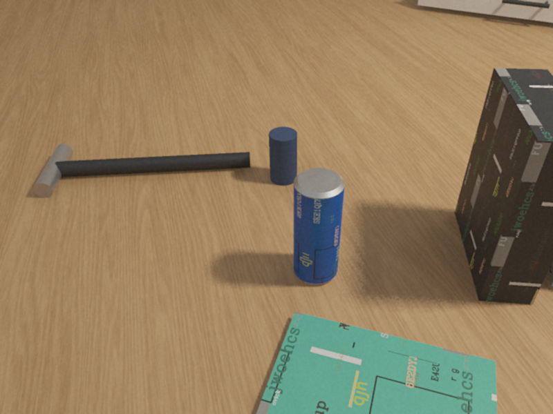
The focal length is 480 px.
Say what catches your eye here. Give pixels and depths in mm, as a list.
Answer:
- cylinder (283, 155): 683 mm
- box (510, 188): 461 mm
- can (317, 224): 498 mm
- hammer (130, 165): 732 mm

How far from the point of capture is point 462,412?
42.5cm

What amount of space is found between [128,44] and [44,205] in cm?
66.1

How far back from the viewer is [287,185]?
0.716m

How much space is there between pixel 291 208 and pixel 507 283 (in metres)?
0.289

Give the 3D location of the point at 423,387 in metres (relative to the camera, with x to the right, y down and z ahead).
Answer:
(0.136, 0.168, 0.444)

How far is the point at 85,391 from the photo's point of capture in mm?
459

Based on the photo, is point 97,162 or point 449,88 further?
point 449,88

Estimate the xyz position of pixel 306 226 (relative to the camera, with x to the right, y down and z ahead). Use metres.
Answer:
(0.032, 0.021, 0.505)

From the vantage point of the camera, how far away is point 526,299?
526 mm

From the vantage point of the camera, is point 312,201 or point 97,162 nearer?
point 312,201

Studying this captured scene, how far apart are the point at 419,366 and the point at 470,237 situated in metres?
0.192

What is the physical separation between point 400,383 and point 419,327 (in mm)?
81

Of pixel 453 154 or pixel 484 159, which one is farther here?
pixel 453 154

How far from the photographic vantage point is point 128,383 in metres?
0.464

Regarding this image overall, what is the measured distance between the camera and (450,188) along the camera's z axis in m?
0.703

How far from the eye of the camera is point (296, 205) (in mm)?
501

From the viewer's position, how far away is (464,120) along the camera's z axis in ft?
2.834
